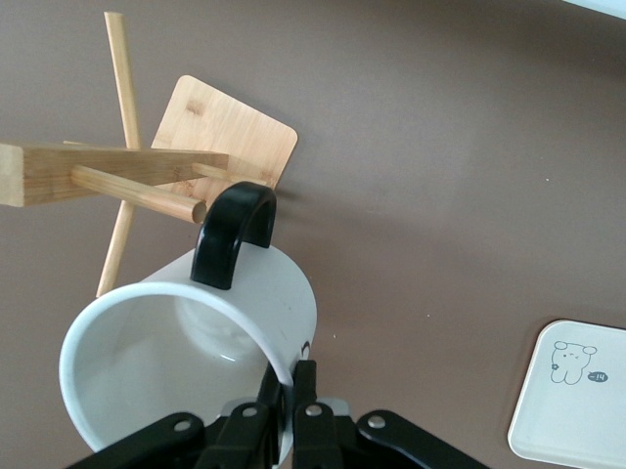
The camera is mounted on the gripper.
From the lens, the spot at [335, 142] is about 0.473 m away.
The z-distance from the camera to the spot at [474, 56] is 0.449 m.
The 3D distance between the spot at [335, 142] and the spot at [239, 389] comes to 0.334 m.
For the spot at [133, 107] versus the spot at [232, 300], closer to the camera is the spot at [232, 300].
